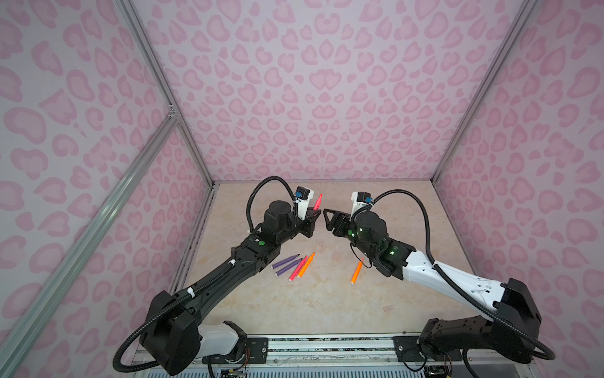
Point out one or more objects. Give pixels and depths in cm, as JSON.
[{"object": "aluminium base rail", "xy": [364, 344], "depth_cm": 76.8}]
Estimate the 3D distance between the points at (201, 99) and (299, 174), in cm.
55.2
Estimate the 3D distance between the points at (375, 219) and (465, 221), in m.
0.72
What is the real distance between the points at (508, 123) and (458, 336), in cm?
72.6
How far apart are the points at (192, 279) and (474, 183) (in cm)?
121.9
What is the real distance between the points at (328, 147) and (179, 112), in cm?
64.1
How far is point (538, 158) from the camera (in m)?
0.71
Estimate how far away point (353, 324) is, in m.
0.81
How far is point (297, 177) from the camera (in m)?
1.25
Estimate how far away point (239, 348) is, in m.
0.65
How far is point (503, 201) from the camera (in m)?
0.84
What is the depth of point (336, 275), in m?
0.91
